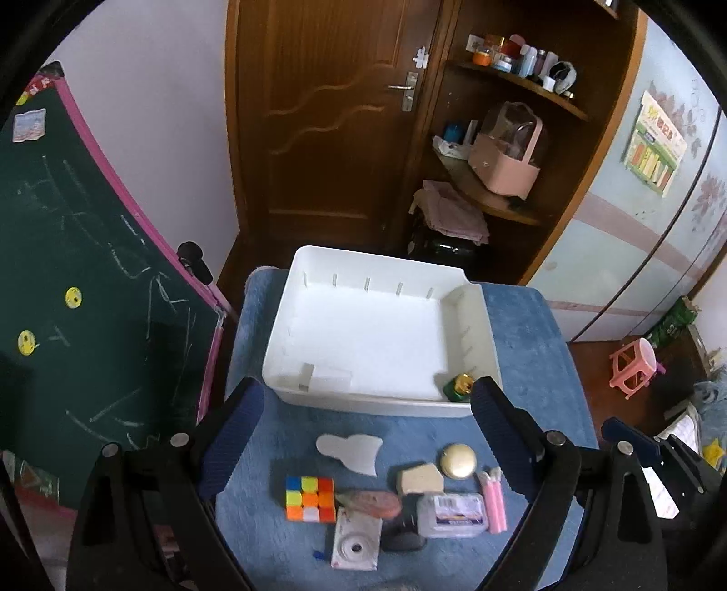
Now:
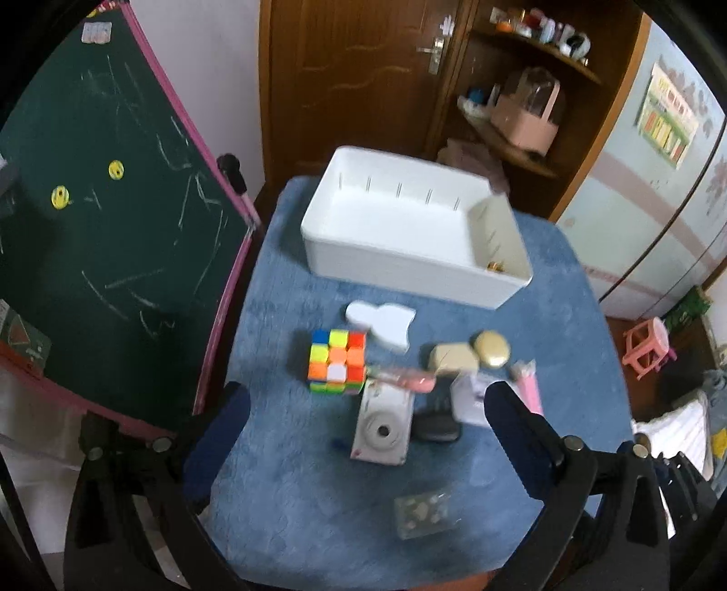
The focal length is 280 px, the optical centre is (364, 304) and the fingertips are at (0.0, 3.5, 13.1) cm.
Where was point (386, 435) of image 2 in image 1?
[359, 551]
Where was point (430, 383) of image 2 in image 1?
[396, 511]
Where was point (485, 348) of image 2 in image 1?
[450, 464]
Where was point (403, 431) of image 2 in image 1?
[374, 546]
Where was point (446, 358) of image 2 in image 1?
[411, 484]
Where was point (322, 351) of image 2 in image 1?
[296, 495]
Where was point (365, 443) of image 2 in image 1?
[341, 557]
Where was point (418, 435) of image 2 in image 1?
[387, 548]
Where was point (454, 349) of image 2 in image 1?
[419, 474]
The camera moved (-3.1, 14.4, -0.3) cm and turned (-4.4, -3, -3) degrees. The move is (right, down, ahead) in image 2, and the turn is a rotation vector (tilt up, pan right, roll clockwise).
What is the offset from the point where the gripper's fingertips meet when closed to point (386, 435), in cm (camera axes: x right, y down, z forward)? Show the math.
In image 1: (359, 551)
Lens distortion: too large to triangulate
Depth by eye ~ 26.6 cm
Right of the camera ~ 2.3 cm
Down from the camera ~ 13.5 cm
From the fingertips = (right, down, depth) - fingertips = (2.3, 13.5, 26.6) - (0.0, 3.5, 13.1) = (2.3, 10.0, 13.5) cm
Between the fingers? no
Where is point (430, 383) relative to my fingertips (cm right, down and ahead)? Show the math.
In image 1: (396, 511)
Lens distortion: too large to triangulate
Depth by eye ~ 28.8 cm
Right of the camera ~ 7.1 cm
Down from the camera ~ 8.6 cm
From the fingertips = (right, down, depth) - fingertips = (7.1, 8.6, 28.8) - (0.0, 3.5, 13.1) = (7.1, 5.1, 15.7) cm
Between the fingers? no
